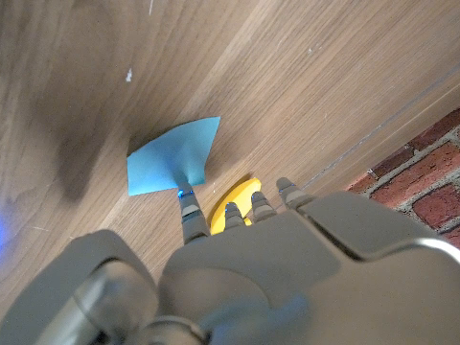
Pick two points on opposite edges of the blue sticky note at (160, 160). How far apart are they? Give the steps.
True size ≈ 7.6 cm
Opposite edges: (127, 168), (210, 149)
Apparent size = sqrt((210 - 127)^2 + (168 - 149)^2) = 85 px
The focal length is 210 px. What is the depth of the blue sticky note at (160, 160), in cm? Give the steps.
Distance from the camera = focal length * true size / apparent size = 210 * 7.6 / 85 = 18.8 cm
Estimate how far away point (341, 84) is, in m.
0.220
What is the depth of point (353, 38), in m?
0.178
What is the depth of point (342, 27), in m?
0.163
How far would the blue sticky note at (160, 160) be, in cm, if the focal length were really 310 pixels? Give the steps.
Distance from the camera = focal length * true size / apparent size = 310 * 7.6 / 85 = 27.7 cm
